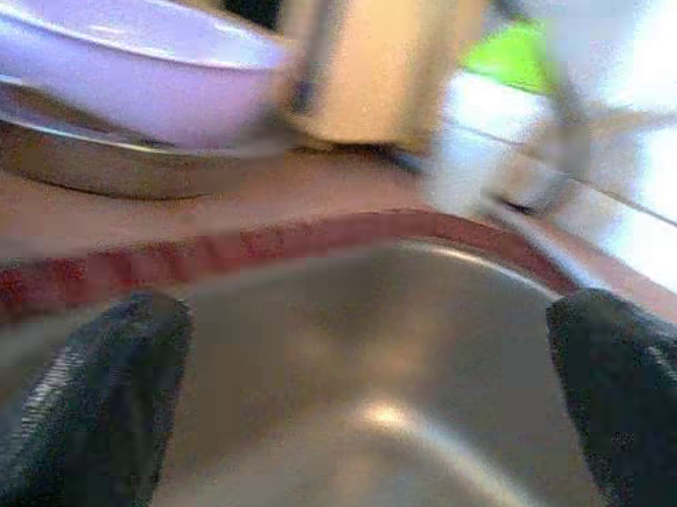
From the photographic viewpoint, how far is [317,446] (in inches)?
13.27

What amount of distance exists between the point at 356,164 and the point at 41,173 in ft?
0.666

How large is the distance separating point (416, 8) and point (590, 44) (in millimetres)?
130

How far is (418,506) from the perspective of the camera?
0.333m

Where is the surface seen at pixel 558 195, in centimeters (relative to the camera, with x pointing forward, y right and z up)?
(38.9, 15.5, 4.1)

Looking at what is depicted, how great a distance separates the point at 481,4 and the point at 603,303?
1.160 ft

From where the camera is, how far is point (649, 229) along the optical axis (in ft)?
1.192

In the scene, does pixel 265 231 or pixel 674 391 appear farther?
pixel 265 231

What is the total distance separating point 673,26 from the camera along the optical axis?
343 millimetres

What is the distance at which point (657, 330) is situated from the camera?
0.257 ft

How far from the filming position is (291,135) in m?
0.312

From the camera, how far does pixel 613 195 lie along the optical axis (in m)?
0.377

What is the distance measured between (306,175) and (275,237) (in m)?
0.079

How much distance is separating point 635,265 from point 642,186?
53 mm

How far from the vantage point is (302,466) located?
32.4cm

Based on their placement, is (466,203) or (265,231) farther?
(466,203)

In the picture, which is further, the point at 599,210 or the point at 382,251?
the point at 599,210

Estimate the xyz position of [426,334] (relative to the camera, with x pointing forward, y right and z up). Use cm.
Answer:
(34.6, 5.5, -5.1)

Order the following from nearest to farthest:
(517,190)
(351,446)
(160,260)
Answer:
(160,260) < (351,446) < (517,190)

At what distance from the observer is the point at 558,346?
9.9 cm

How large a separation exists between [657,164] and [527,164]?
81mm

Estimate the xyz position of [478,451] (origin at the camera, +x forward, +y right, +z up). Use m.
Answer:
(0.352, 0.091, -0.129)

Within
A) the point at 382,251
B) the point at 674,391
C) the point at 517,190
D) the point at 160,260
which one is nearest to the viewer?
the point at 674,391
